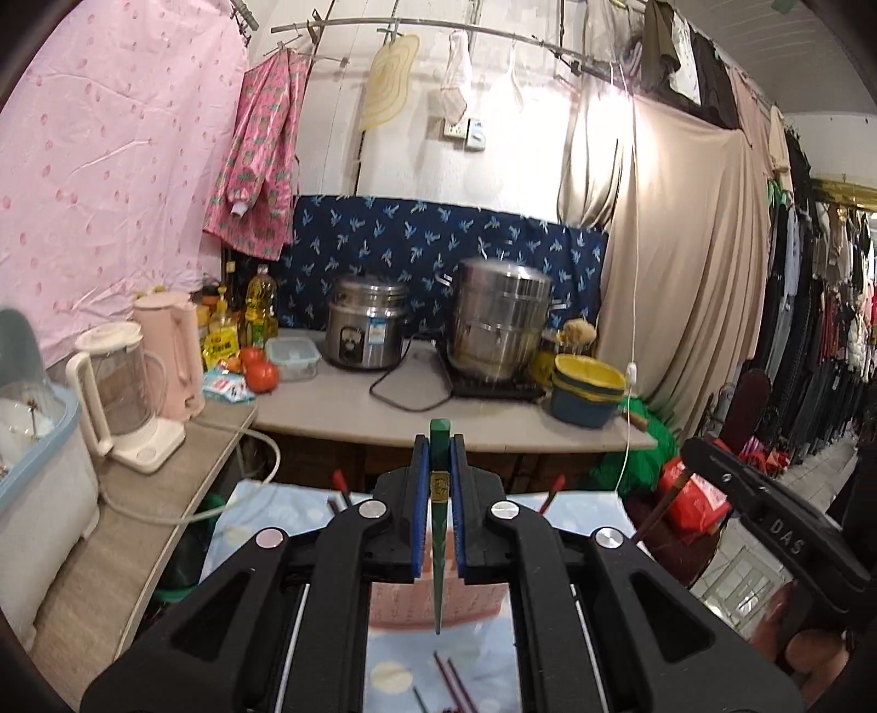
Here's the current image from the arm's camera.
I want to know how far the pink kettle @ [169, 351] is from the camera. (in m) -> 0.476 m
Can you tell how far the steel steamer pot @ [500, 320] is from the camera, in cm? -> 86.0 cm
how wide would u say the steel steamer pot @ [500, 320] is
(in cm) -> 25.4 cm
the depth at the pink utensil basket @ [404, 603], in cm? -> 30.0 cm
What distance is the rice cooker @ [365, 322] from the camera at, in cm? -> 91.2 cm
